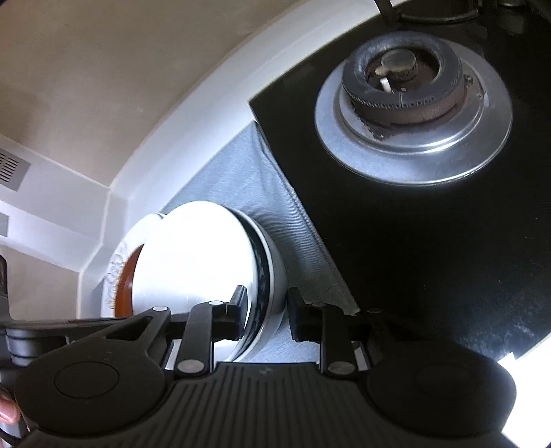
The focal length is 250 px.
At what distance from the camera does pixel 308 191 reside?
8.91 inches

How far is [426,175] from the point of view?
16.1cm

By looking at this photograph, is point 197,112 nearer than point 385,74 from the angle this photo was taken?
No

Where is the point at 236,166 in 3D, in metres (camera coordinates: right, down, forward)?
(-0.038, -0.077, 0.298)

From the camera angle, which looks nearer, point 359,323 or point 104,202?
point 359,323

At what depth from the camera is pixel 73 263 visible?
0.45 meters

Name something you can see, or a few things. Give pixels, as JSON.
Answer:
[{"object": "black glass hob", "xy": [430, 241]}, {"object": "gas burner", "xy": [401, 86]}]

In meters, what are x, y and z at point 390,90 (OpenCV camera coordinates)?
(0.106, -0.122, 0.179)

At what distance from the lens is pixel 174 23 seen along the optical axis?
28.1 centimetres

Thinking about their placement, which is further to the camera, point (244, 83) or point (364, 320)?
point (244, 83)

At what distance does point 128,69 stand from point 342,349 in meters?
0.47

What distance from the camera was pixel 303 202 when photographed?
22.5 cm

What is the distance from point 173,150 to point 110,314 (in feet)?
1.06

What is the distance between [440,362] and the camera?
0.164 feet

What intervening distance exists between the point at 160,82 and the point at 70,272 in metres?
0.46

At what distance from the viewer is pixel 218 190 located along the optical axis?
306 mm

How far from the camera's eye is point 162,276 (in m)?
0.19
